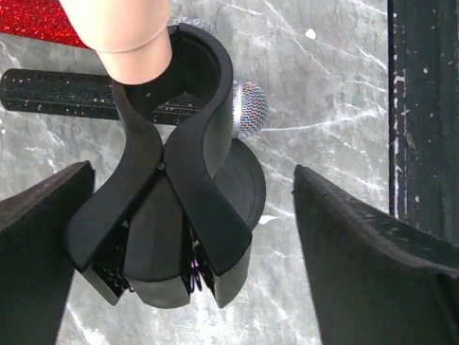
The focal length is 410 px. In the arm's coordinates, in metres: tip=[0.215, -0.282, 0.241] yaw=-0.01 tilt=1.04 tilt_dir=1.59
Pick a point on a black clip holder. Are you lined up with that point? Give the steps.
Black clip holder: at (158, 232)
Spot straight below the gripper: (192, 173)
Gap right in the picture ≈ -0.007 m
Gap up in the picture ≈ -0.018 m
Picture right, in the arm's axes = (cos(yaw), sin(yaw)) = (cos(-0.01), sin(-0.01)) = (1.000, -0.010)
Picture up, in the arm's axes = (-sin(yaw), cos(yaw)) = (0.010, 1.000)
Move = gap right * picture right + gap up * picture up = -0.007 * (1.000, -0.010) + (-0.018) * (0.010, 1.000) = (-0.007, -0.018) m
New position = tip + move = (0.215, -0.282) + (-0.007, -0.018) = (0.208, -0.300) m
Length of the move = sqrt((-0.007)^2 + (-0.018)^2) = 0.019 m
Lined up (within 0.02 m)? 0.019 < 0.02, so yes
